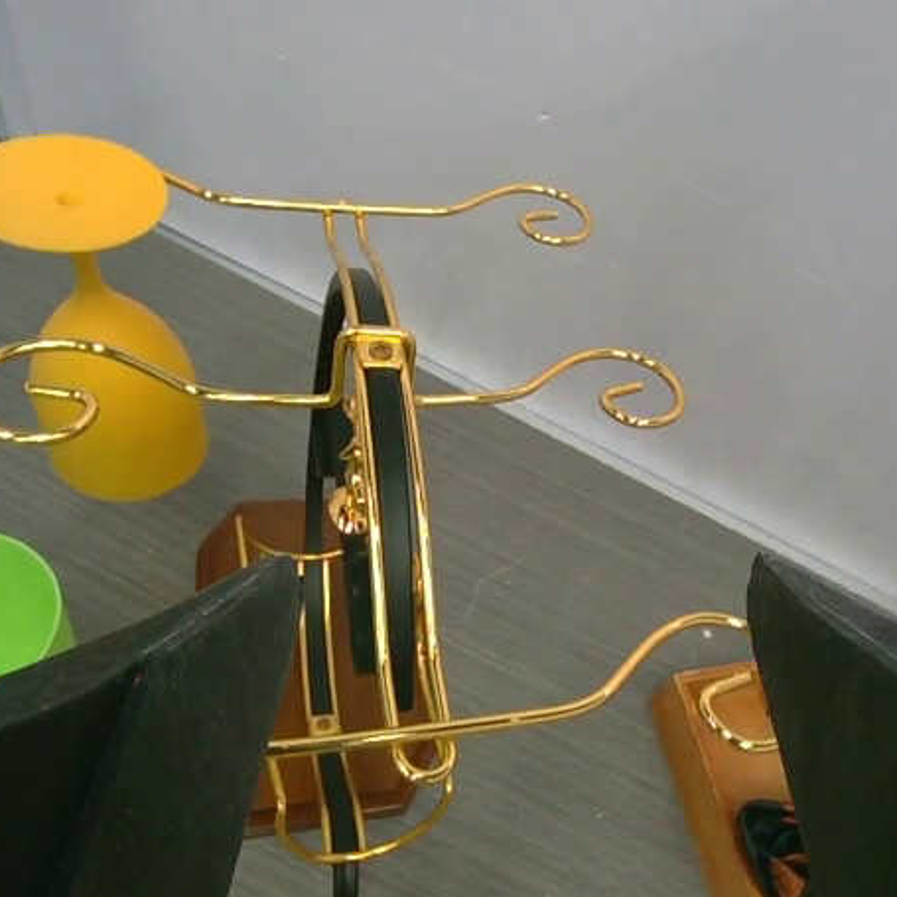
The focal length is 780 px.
Input: Right or left: which way to slide the gripper toward the rack at column 379, row 454?
Output: left
Input: Find the depth of the rack at column 379, row 454. (Unit: m) Leave out the unit.
Output: 0.239
